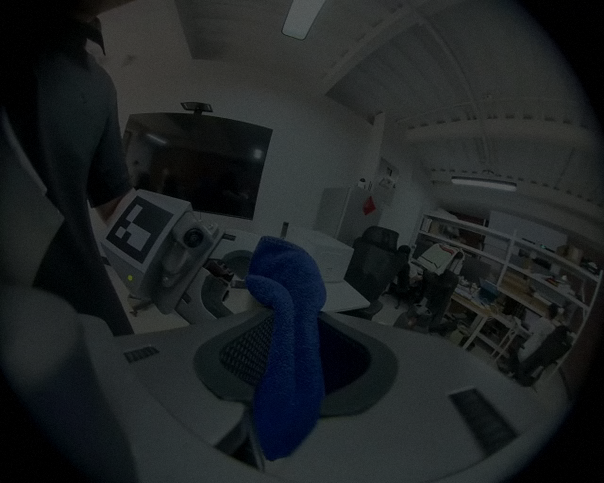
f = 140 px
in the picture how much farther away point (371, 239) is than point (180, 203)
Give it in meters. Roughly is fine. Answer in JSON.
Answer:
{"estimate_m": 1.1}
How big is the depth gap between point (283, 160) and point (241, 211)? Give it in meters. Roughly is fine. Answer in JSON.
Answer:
{"estimate_m": 0.5}
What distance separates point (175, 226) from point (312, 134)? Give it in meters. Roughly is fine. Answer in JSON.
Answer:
{"estimate_m": 1.9}
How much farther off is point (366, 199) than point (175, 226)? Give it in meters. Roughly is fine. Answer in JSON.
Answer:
{"estimate_m": 1.2}
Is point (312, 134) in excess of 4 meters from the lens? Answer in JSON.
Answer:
{"estimate": false}
